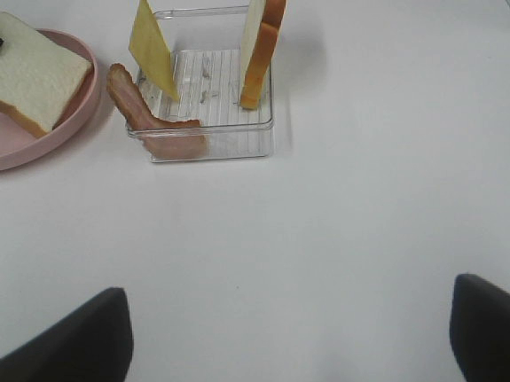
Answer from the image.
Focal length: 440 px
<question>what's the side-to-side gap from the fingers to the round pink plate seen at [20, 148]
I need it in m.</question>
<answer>0.237 m to the left.</answer>
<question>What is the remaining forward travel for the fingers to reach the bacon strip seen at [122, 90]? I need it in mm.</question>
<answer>297 mm.</answer>
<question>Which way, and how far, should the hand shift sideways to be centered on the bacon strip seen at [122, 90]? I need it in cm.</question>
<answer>13.4 cm to the left.</answer>
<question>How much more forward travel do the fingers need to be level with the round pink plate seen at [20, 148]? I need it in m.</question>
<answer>0.307 m.</answer>
